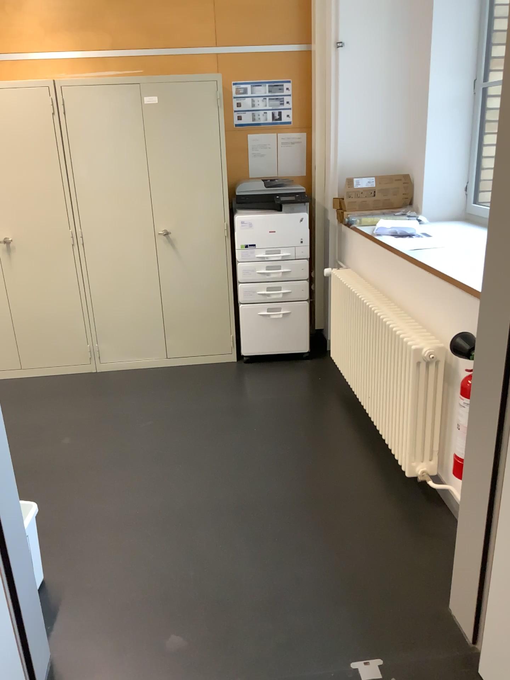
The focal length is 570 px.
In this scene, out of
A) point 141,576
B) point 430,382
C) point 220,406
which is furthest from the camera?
point 220,406

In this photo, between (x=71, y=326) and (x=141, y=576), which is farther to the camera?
(x=71, y=326)

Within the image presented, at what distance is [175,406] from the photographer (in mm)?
3416

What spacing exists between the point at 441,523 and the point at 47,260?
2.85m

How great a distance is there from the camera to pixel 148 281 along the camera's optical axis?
385cm

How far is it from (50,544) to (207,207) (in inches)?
90.4

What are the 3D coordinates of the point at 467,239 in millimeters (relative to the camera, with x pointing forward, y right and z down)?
(2893, 1093, -478)

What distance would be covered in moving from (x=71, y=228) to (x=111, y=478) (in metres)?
1.76

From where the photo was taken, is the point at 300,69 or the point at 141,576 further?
the point at 300,69

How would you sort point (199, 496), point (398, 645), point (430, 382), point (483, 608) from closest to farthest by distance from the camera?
point (483, 608) < point (398, 645) < point (430, 382) < point (199, 496)

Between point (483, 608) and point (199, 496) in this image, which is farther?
point (199, 496)

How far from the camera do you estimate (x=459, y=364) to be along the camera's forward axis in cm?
201

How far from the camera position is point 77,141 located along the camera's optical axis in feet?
11.5

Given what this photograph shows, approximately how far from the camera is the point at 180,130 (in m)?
3.56

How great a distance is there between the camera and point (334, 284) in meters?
3.37

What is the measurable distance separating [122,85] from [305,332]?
199 centimetres

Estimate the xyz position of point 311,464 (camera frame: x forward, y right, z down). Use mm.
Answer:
(2746, 276, 643)

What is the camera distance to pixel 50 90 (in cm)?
340

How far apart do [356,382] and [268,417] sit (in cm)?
54

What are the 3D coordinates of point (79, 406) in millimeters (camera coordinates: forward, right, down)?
(3461, -1066, 452)

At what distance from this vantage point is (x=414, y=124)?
12.3 feet

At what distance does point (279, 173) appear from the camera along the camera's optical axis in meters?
4.18

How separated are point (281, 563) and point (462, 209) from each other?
2.56 meters
